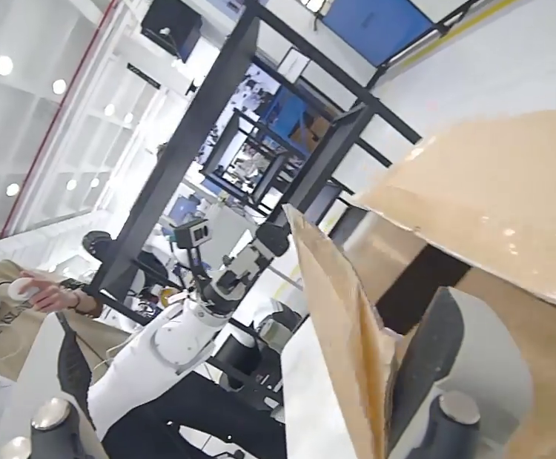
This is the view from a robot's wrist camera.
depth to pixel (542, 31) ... 191.4 centimeters
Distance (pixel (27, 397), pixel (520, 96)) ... 212.9 centimeters
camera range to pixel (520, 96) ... 171.5 centimeters
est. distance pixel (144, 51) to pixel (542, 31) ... 425.3 centimeters
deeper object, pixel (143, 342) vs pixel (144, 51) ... Pixel (144, 51)
